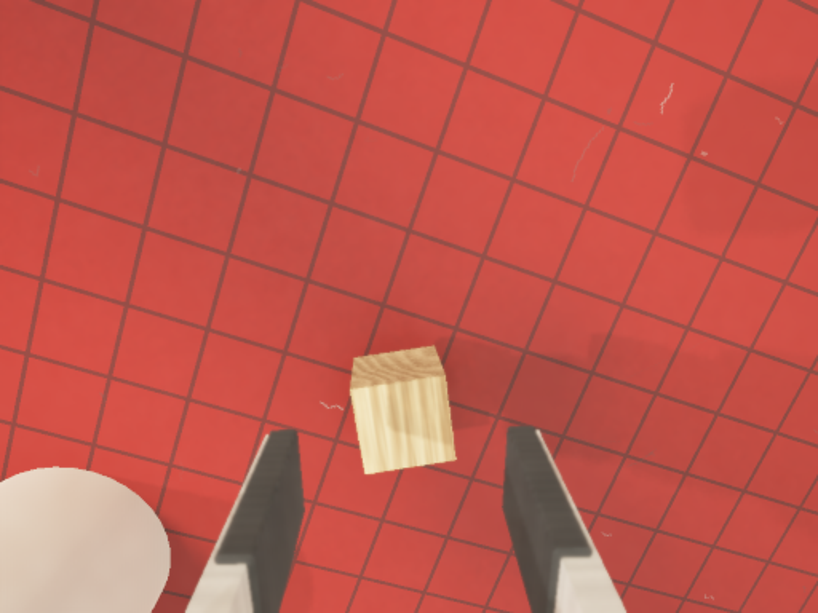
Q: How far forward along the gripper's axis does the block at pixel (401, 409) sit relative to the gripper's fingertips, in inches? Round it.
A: 2 in or so.
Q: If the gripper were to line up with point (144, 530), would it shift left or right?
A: That's left.
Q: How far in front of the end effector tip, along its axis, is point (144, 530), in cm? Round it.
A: Approx. 6 cm.
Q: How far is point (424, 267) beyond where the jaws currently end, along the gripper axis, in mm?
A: 85 mm ahead.
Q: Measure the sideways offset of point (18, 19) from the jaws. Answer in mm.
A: My estimate is 123 mm to the left.
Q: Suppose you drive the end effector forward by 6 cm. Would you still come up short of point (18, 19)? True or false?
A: true
